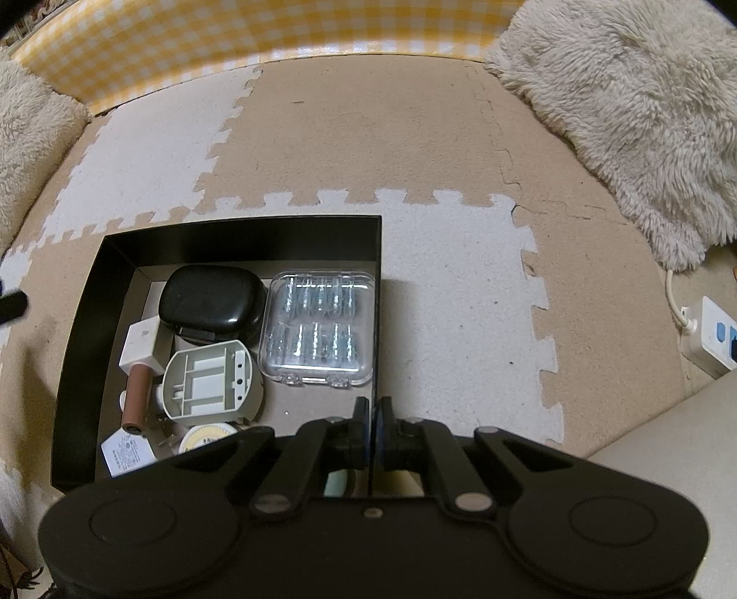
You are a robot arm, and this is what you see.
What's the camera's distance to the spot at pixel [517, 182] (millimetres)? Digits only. 272
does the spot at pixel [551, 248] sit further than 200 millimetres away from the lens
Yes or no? Yes.
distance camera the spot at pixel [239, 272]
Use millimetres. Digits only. 207
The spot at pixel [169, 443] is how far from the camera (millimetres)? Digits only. 183
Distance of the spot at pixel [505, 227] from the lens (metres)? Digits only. 0.253
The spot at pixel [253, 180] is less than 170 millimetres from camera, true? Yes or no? No.
